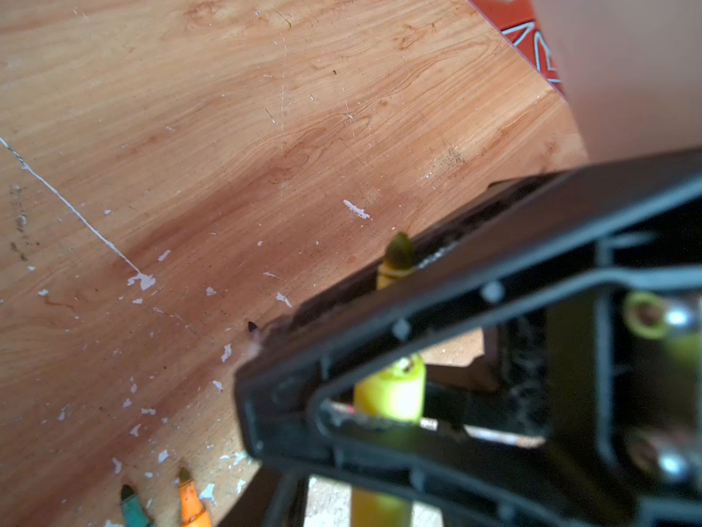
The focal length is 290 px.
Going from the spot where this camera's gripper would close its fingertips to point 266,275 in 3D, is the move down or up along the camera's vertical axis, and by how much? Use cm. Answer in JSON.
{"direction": "up", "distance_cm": 3.9}

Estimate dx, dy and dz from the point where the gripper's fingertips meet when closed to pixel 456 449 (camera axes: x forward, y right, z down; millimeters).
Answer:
(-41, 14, -16)

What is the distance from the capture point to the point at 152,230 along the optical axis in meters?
0.237

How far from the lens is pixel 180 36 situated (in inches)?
11.72

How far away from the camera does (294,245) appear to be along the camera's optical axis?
0.257 meters

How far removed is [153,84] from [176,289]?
0.183 metres

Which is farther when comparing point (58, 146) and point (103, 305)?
point (58, 146)

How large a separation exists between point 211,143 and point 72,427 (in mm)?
212

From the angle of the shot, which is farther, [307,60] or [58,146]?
[307,60]

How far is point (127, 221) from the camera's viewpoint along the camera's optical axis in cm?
23.5

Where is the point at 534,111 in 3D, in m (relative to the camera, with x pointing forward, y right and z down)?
(0.383, 0.252, -0.195)

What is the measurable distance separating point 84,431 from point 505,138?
459 millimetres

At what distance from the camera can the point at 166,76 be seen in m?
0.281

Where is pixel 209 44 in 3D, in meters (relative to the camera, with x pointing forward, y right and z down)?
(0.302, -0.143, -0.208)

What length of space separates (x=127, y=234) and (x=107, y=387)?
0.100 m

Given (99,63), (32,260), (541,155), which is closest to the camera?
(32,260)

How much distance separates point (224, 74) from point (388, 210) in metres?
0.204

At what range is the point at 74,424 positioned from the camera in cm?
19.5

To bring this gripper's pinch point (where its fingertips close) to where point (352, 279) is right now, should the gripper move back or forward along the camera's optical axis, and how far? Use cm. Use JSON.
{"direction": "back", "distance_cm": 2.5}

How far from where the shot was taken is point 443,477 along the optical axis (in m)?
0.051

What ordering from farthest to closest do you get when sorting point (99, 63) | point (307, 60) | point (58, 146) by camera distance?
point (307, 60), point (99, 63), point (58, 146)

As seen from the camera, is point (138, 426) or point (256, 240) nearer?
point (138, 426)

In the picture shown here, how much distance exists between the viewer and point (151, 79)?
0.277m

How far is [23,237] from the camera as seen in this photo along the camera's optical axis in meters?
0.219

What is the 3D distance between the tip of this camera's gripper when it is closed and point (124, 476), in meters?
0.185

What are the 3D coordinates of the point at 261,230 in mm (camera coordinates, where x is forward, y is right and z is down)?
(255, -74, -27)

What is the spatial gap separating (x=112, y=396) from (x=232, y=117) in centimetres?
22.6
